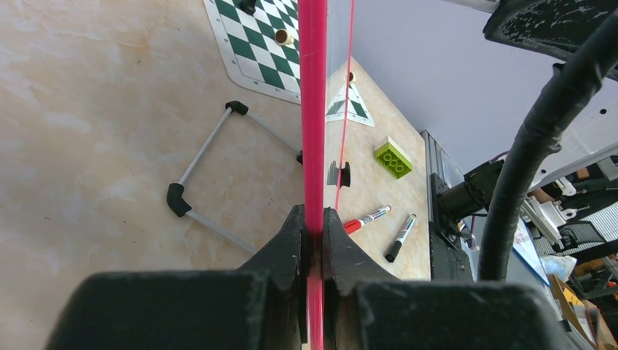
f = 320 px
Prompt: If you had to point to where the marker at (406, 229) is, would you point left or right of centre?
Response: right

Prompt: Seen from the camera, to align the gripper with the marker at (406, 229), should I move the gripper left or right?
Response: right

